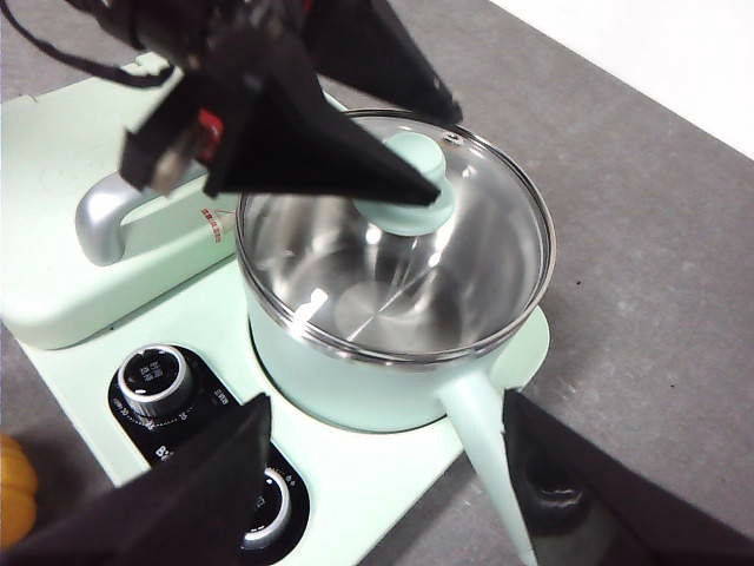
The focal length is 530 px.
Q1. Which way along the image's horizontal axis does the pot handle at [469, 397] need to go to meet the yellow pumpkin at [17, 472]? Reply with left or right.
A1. Left

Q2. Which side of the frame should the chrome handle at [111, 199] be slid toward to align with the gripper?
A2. Right

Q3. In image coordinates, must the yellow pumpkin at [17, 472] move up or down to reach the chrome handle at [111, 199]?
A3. Up

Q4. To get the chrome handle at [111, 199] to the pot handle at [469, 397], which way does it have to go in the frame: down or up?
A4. Down

